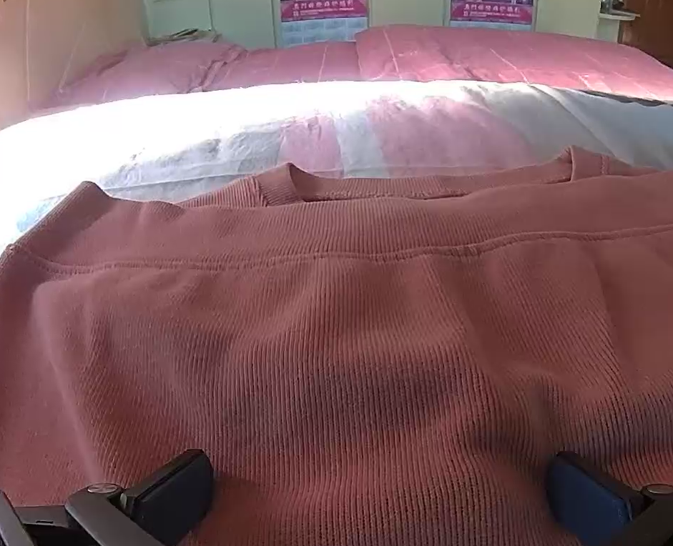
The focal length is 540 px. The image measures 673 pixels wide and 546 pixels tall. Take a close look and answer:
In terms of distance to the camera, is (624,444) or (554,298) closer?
(624,444)

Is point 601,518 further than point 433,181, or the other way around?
point 433,181

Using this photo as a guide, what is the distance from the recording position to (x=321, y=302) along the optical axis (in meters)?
0.174

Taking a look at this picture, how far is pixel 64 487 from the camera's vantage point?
0.138 m

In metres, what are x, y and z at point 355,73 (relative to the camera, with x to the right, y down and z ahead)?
(0.040, -0.504, 1.284)

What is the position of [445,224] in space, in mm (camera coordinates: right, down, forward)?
(45, -20, 218)

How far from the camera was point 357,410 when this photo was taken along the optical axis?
144 mm

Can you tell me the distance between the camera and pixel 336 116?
354 millimetres

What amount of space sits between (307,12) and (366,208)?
7.223ft

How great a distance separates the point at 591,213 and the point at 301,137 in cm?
18.1

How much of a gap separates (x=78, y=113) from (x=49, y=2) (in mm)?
1184

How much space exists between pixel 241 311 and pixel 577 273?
4.88 inches

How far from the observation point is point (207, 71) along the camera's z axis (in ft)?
4.914

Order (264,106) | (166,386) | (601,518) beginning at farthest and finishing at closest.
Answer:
1. (264,106)
2. (166,386)
3. (601,518)

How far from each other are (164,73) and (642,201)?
1505 mm

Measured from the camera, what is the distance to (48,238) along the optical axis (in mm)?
226

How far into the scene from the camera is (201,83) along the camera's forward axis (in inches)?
54.62

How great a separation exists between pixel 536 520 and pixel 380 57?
1.382 m

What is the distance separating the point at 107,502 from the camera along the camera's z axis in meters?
0.090

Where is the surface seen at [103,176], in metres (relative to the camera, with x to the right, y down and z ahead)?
(-0.149, -0.064, 0.315)

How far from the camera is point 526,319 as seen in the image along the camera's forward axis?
173 mm

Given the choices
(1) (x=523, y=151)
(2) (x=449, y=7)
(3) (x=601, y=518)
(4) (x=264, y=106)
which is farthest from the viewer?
(2) (x=449, y=7)

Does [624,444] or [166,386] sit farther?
[166,386]
